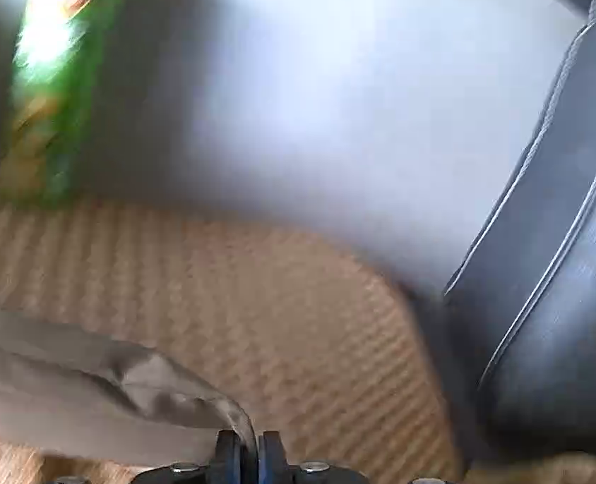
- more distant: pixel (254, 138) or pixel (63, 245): Pixel (254, 138).
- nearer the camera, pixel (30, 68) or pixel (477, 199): Pixel (30, 68).
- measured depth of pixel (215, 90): 0.41 m.
